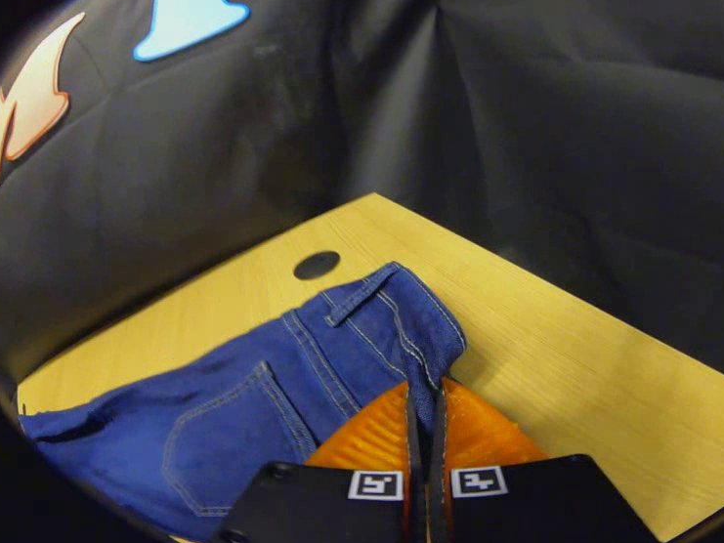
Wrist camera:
### How far away from the viewer does the waistband @ (362, 293) sit in cm?
From the look of it, the waistband @ (362, 293) is 22.3 centimeters from the camera.

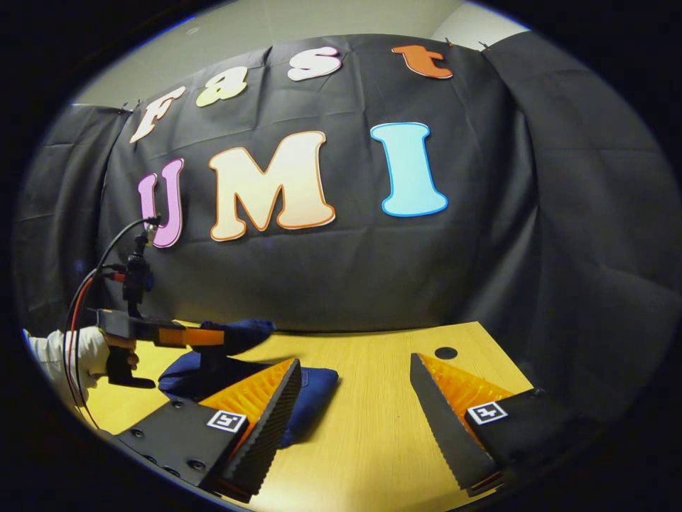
### How far away from the viewer does the jeans @ (315, 388) sit in cm?
From the look of it, the jeans @ (315, 388) are 36.6 centimeters from the camera.

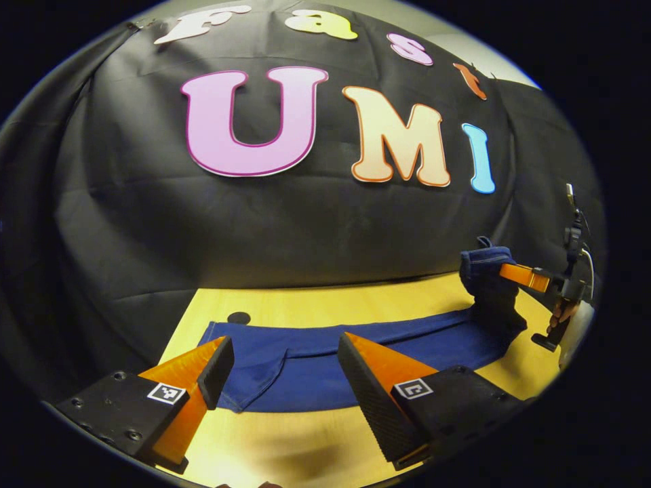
### How far away from the viewer does the cuffs @ (245, 365) sit in cm?
From the look of it, the cuffs @ (245, 365) are 30.7 centimeters from the camera.

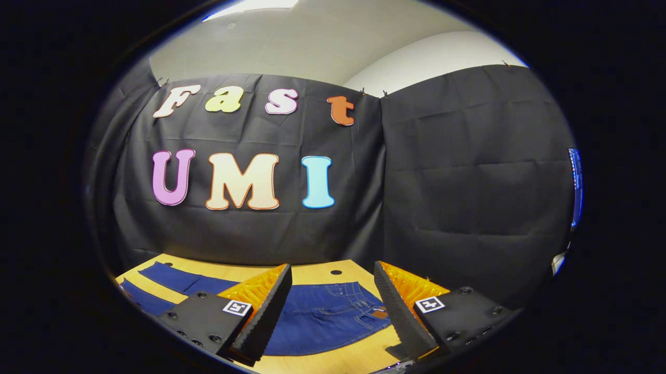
### How far away from the viewer does the point at (235, 126) sit in cm?
From the look of it, the point at (235, 126) is 75.2 centimeters from the camera.

